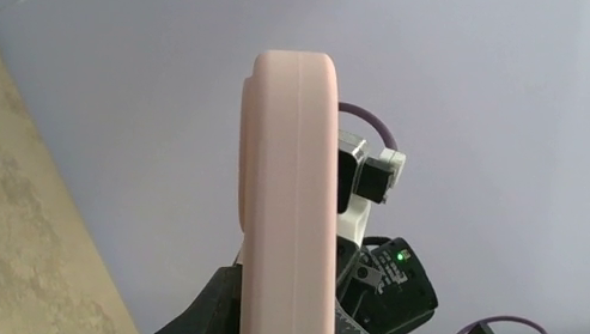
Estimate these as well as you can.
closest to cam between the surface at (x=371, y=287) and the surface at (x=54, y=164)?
surface at (x=371, y=287)
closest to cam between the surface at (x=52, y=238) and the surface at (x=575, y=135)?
surface at (x=52, y=238)
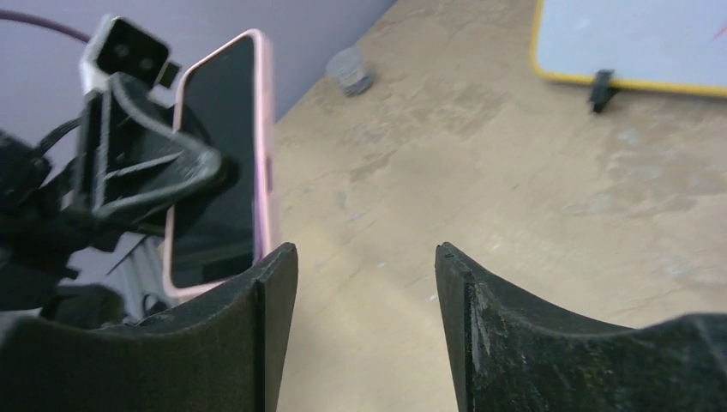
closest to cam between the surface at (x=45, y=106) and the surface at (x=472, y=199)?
surface at (x=472, y=199)
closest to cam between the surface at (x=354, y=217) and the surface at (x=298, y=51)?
surface at (x=354, y=217)
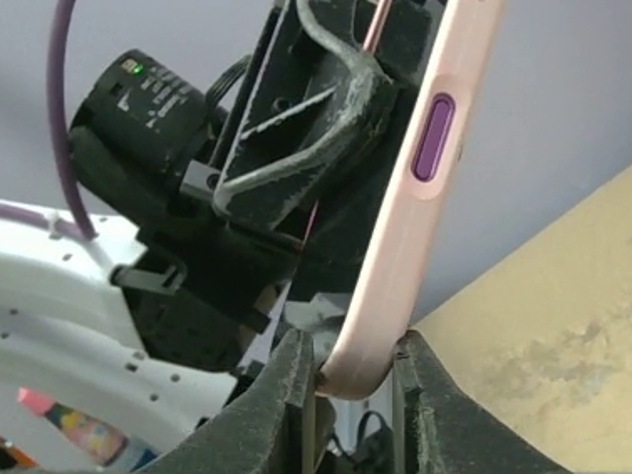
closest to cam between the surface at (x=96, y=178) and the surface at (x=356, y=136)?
surface at (x=356, y=136)
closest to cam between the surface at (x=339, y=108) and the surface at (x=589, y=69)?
surface at (x=339, y=108)
